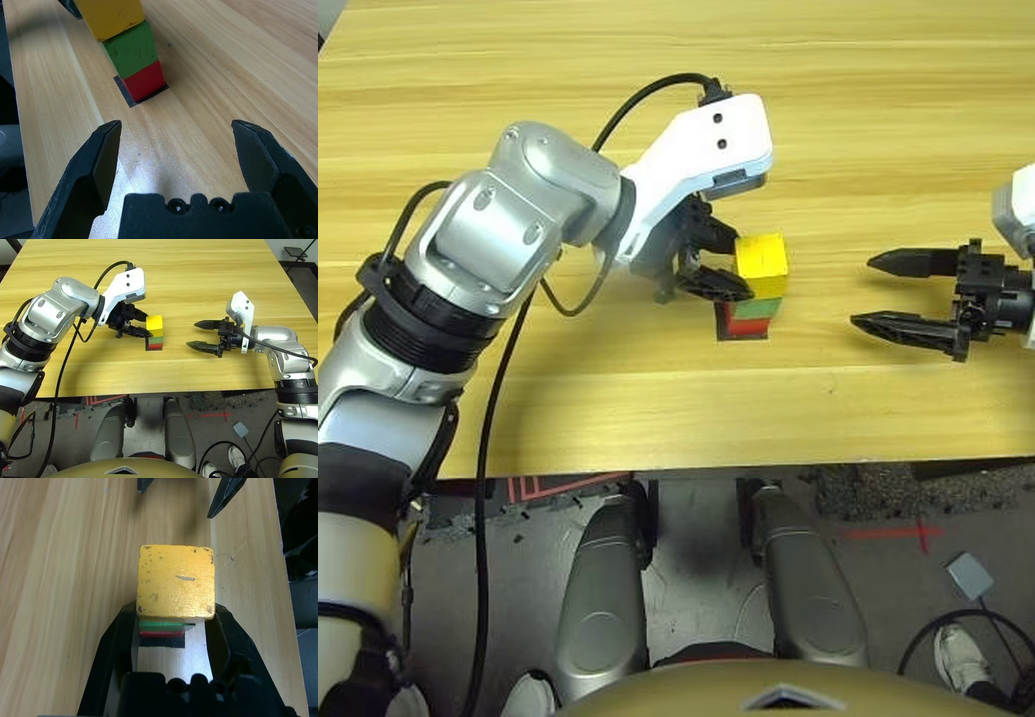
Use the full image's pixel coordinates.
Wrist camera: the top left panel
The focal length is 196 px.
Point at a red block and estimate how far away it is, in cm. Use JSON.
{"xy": [144, 81], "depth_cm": 19.5}
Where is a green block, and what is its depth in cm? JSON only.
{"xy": [132, 47], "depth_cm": 15.8}
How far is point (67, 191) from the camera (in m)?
0.072
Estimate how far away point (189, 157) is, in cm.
17.2
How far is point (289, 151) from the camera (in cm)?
15.8
